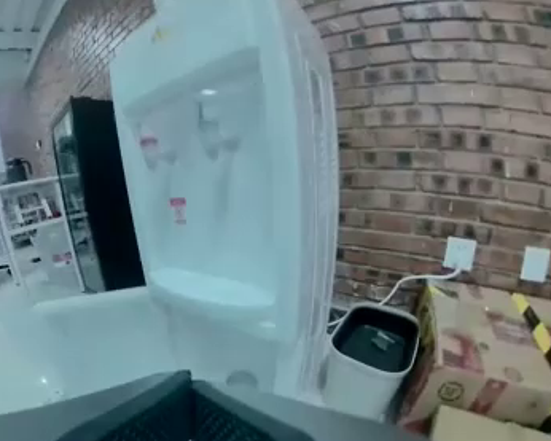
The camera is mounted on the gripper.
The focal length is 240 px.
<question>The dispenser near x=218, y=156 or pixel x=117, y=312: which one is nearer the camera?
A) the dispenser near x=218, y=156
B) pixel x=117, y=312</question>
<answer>A) the dispenser near x=218, y=156</answer>
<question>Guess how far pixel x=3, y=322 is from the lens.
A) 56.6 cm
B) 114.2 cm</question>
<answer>A) 56.6 cm</answer>
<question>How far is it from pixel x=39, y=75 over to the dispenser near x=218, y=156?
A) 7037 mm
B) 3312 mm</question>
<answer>B) 3312 mm</answer>
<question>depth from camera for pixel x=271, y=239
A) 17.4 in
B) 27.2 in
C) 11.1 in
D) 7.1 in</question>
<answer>C) 11.1 in</answer>
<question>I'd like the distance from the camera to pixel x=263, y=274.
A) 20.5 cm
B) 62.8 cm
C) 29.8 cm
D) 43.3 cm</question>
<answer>C) 29.8 cm</answer>
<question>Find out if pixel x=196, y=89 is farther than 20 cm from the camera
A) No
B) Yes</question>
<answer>B) Yes</answer>
